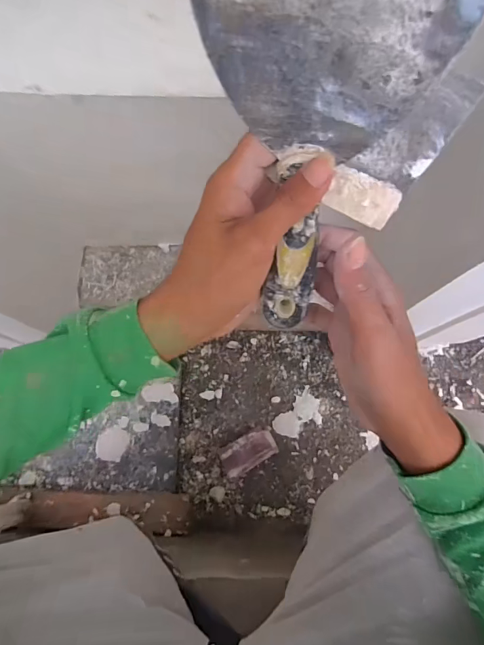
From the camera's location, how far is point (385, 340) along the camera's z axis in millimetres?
208

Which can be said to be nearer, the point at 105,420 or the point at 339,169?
the point at 339,169

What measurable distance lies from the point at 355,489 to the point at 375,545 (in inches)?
2.53

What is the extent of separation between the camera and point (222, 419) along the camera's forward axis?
92.6 centimetres

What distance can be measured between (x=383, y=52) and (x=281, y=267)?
0.404 feet

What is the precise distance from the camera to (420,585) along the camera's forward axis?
311 millimetres

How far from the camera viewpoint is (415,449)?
0.23 m

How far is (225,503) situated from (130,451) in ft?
0.79

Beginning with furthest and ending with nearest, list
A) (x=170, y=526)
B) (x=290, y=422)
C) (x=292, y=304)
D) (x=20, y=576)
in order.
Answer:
(x=290, y=422) → (x=170, y=526) → (x=20, y=576) → (x=292, y=304)

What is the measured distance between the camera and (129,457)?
88.9 cm

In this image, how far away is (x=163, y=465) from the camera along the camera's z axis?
877 millimetres

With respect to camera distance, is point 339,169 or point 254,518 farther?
point 254,518

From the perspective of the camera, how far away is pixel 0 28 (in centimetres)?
40.9

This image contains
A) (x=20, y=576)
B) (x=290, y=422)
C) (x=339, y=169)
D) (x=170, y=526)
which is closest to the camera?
(x=339, y=169)

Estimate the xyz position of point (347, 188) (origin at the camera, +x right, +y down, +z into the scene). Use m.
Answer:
(0.064, -0.082, 0.221)

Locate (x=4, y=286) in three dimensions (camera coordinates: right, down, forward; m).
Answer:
(-0.283, -0.045, 0.462)

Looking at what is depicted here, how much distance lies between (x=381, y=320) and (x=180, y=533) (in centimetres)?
77.6

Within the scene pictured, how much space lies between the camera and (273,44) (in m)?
0.18

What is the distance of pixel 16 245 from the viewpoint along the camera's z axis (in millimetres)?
470

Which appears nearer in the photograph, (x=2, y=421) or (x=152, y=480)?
(x=2, y=421)

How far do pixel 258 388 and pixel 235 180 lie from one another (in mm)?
778

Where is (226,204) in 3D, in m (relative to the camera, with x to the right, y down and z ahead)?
(-0.008, -0.065, 0.201)

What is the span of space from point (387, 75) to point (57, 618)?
1.392ft
